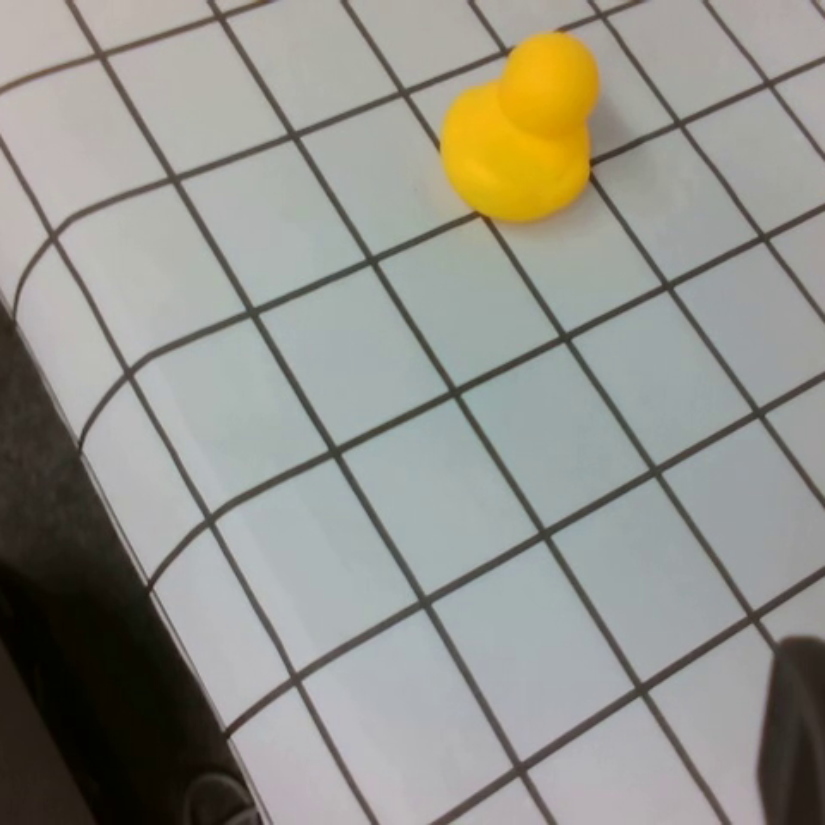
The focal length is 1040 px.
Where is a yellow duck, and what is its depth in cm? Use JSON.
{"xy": [514, 138], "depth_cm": 30.7}
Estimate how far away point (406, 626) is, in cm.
26.7
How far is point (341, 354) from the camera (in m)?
0.296
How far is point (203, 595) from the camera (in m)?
0.273
